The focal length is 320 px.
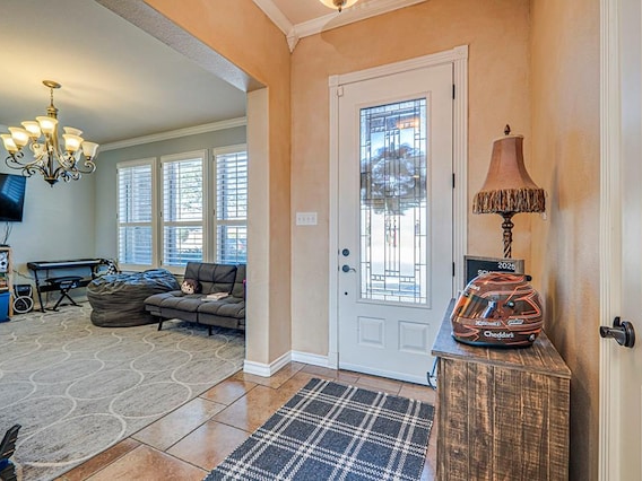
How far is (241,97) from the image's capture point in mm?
3995

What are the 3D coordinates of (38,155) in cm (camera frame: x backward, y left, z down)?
(-352, 312, -94)

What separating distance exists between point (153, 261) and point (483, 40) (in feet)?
18.3

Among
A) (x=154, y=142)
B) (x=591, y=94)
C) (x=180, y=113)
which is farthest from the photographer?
(x=154, y=142)

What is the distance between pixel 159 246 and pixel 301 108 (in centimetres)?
389

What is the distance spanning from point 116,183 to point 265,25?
15.8 feet

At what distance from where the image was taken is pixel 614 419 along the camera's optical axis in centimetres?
92

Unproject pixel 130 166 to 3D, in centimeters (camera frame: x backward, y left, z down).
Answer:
(-577, 346, -135)

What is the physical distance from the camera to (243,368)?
283 cm

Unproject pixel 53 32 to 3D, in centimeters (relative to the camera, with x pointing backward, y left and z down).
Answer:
(-267, 224, -175)

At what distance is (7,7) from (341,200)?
2.89 meters

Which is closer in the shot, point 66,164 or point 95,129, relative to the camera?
point 66,164

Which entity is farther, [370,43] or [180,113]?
[180,113]

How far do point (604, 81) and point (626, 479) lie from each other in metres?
1.17

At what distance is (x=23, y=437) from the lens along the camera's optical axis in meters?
1.87

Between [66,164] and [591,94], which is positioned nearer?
[591,94]

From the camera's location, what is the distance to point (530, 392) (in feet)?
3.35

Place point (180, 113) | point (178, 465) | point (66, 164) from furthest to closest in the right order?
point (180, 113)
point (66, 164)
point (178, 465)

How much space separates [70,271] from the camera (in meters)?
5.78

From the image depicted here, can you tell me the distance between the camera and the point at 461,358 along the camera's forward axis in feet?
3.57

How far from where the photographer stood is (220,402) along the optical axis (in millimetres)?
2286

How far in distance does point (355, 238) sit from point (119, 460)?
2076mm

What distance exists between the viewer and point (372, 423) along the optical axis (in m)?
2.01
